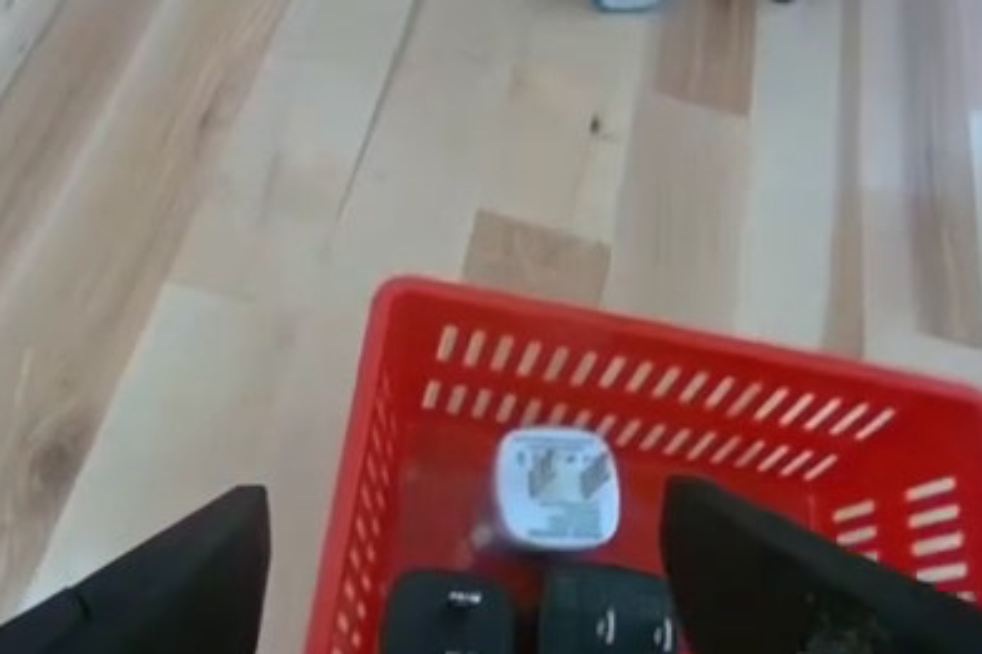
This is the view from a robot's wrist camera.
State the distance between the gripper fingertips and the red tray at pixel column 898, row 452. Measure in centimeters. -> 15.4 cm
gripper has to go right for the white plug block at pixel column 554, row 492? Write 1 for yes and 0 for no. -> 1
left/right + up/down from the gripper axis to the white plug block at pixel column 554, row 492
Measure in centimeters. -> 2.6 cm to the right, 3.8 cm down
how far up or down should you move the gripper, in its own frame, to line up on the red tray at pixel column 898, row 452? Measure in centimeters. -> 3.6 cm down
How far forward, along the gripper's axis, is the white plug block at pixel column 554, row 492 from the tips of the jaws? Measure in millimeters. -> 76 mm
